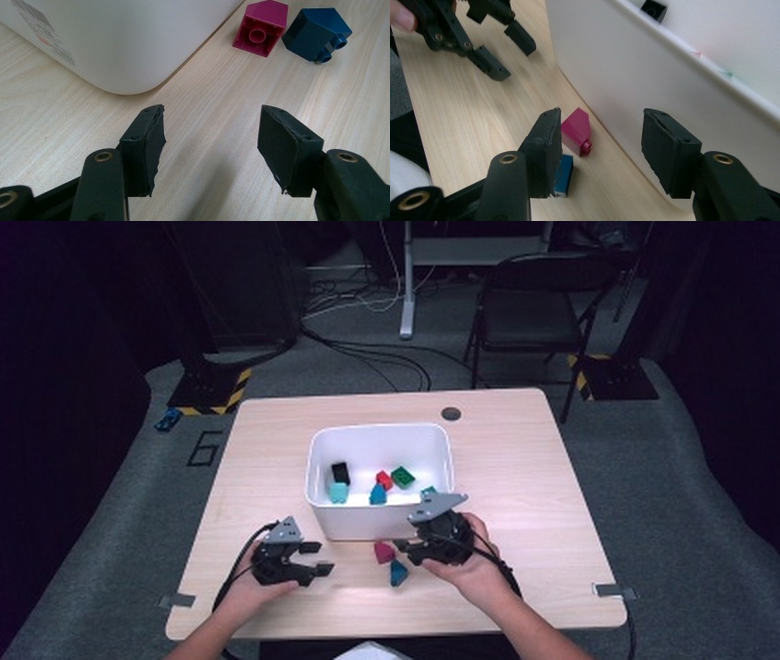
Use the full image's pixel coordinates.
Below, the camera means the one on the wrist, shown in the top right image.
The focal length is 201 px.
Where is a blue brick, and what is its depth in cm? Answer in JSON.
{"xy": [565, 176], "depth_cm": 16.8}
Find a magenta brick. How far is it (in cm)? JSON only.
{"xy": [576, 130], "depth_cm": 19.0}
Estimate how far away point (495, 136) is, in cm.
21.7
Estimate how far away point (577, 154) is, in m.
0.205
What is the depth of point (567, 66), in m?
0.225
